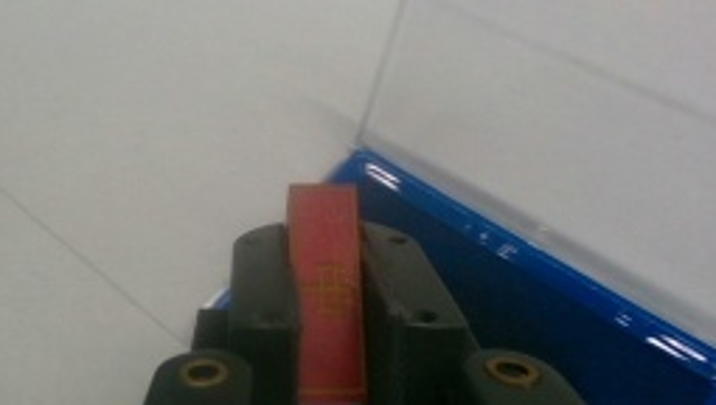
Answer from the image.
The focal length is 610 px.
Q: How far does the camera sit from the spot at (x=220, y=217)?
A. 12.7 cm B. 7.4 cm C. 21.9 cm
A: C
Q: Give me the range from the camera to the spot at (x=380, y=285).
A. 8.6 cm B. 13.1 cm
A: A
Q: Identify the one closer to the camera: the spot at (x=374, y=389) or the spot at (x=366, y=85).
A. the spot at (x=366, y=85) B. the spot at (x=374, y=389)
A: B
Q: How far back from the lens is the spot at (x=467, y=184)?
A. 45.3 cm B. 23.0 cm
A: B
Q: Does the camera see the spot at (x=161, y=352) at a greater distance than the spot at (x=624, y=52)?
A. Yes B. No
A: B
